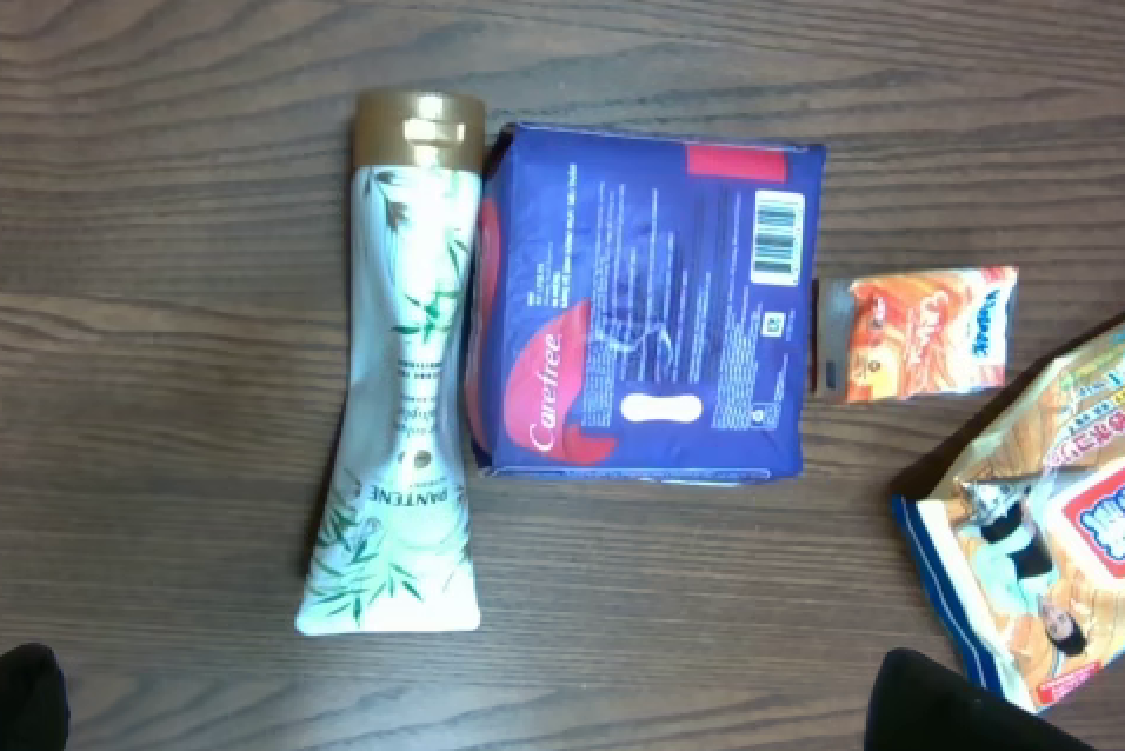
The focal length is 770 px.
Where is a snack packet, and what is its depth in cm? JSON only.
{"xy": [912, 335], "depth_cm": 30.8}
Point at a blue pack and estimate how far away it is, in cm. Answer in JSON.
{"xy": [638, 321], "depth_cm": 26.8}
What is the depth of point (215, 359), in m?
0.31
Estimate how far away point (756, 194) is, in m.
0.27
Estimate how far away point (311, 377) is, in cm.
31.7
